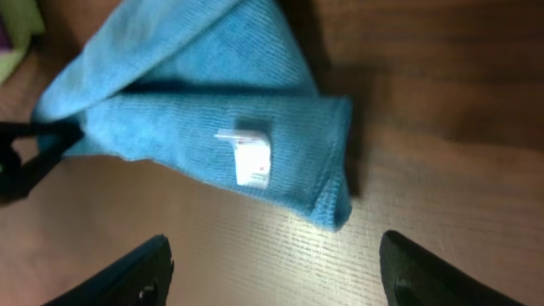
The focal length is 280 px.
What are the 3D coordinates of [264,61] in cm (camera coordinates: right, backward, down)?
(-0.4, -12.6, -4.1)

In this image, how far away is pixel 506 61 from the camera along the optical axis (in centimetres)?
11.0

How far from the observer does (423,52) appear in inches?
4.86

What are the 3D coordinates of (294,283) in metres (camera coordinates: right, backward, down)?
(0.014, -0.178, 0.082)

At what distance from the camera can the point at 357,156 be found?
145 millimetres

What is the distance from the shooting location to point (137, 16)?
0.149 m

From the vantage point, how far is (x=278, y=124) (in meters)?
0.119

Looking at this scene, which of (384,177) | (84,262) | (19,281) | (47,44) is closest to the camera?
(384,177)

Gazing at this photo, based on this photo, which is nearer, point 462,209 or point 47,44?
point 462,209

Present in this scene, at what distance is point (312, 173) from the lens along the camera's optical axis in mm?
114

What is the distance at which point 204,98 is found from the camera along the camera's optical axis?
14.1 centimetres

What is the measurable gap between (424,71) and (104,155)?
266 mm

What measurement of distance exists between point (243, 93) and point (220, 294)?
0.158m

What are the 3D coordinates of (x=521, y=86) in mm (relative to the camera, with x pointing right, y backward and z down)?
(98, -109, -26)

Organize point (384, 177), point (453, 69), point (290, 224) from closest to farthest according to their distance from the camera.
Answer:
point (453, 69) < point (384, 177) < point (290, 224)

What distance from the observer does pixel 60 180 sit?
0.314 meters

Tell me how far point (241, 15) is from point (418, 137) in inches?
3.81

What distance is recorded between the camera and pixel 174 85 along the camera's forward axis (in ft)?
0.534

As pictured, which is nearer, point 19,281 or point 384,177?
point 384,177

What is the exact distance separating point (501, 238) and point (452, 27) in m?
0.092

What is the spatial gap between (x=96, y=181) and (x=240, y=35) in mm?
234

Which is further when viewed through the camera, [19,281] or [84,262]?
[19,281]

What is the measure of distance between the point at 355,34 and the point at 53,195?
0.375m
